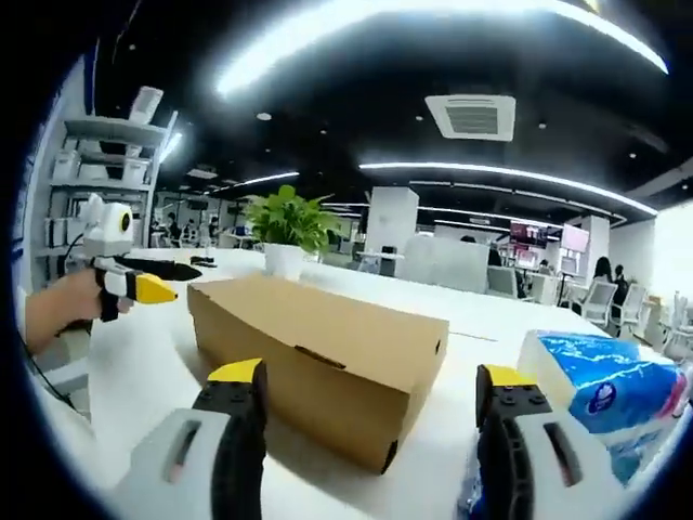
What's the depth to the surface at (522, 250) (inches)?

Estimated at 113 in.

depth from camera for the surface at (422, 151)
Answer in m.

About 3.33 m.

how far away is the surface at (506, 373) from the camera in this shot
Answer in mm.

That's 80 mm.

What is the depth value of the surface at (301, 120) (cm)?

That's 280 cm.

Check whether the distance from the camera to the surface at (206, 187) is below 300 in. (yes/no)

Yes.

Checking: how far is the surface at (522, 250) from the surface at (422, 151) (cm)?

Close to 224 cm.

